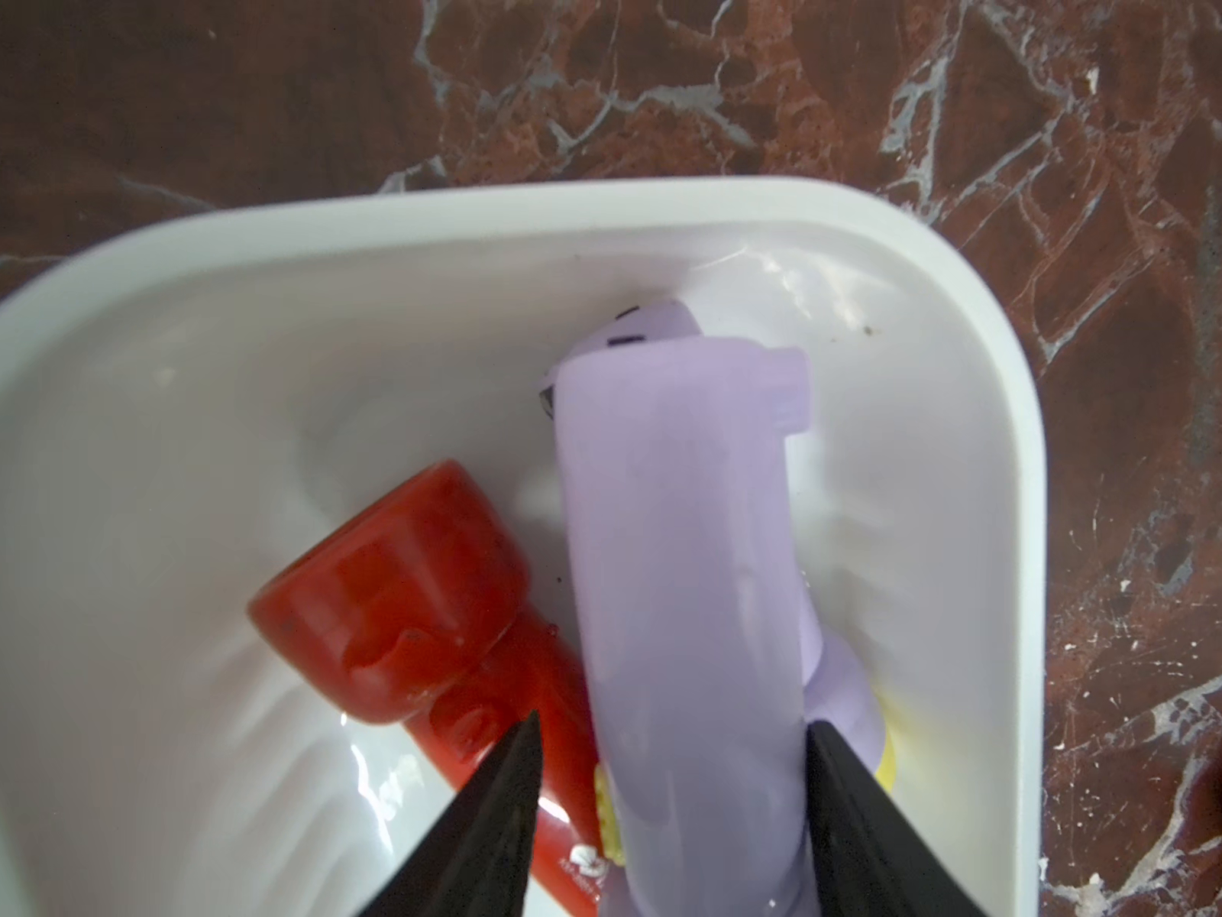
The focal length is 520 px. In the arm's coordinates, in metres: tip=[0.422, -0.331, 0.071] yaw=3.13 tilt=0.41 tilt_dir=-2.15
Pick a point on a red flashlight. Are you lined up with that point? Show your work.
Red flashlight: pixel (417, 589)
Going straight down, the gripper lands at: (672, 746)
Gap right in the image ≈ -0.045 m
Gap up in the image ≈ 0.027 m
Image right, in the arm's axes = (cos(yaw), sin(yaw)) = (cos(3.13), sin(3.13)) = (-1.000, 0.012)
Image up, in the arm's axes = (-sin(yaw), cos(yaw)) = (-0.012, -1.000)
Move = gap right × image right + gap up × image up = -0.045 × (-1.000, 0.012) + 0.027 × (-0.012, -1.000) = (0.045, -0.028) m
New position = tip + move = (0.422, -0.331) + (0.045, -0.028) = (0.467, -0.359) m
Distance to move = √(0.045² + (-0.028)²) = 0.053 m
Lined up (within 0.02 m)? 0.053 ≥ 0.02, so no
